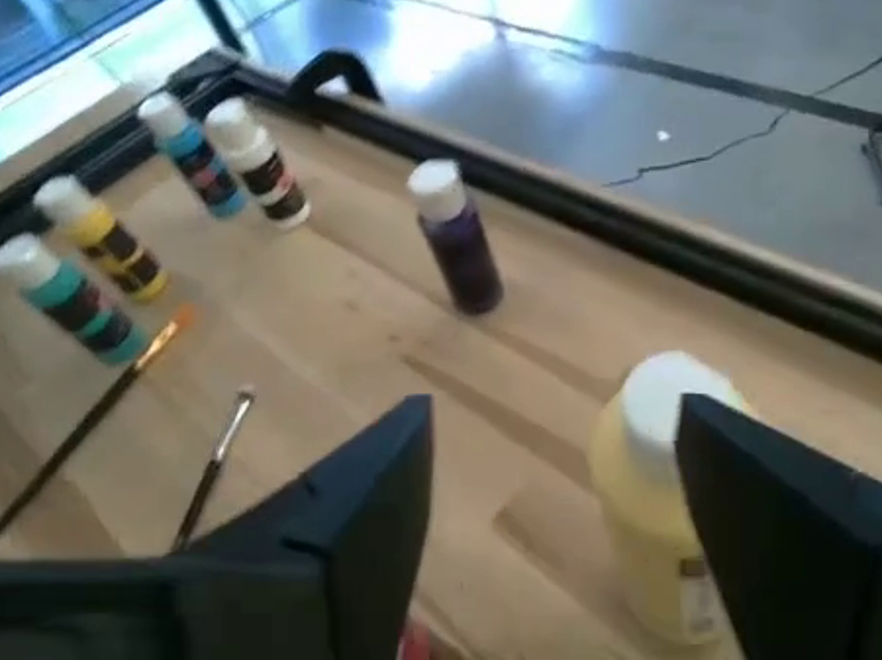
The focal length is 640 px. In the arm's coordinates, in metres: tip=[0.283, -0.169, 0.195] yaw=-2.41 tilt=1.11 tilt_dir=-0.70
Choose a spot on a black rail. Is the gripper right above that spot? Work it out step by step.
Black rail: pixel (708, 249)
Where the gripper would land: below the picture
Gap right in the picture ≈ 0.064 m
Gap up in the picture ≈ 0.224 m
Picture right, in the arm's axes = (cos(yaw), sin(yaw)) = (cos(-2.41), sin(-2.41)) = (-0.744, -0.668)
Picture up, in the arm's axes = (-sin(yaw), cos(yaw)) = (0.668, -0.744)
Move = gap right · picture right + gap up · picture up = 0.064 · (-0.744, -0.668) + 0.224 · (0.668, -0.744) = (0.102, -0.209) m
New position = tip + move = (0.283, -0.169) + (0.102, -0.209) = (0.385, -0.378) m
Distance to move = √(0.102² + (-0.209)²) = 0.233 m
Lined up (within 0.02 m)? 0.233 ≥ 0.02, so no
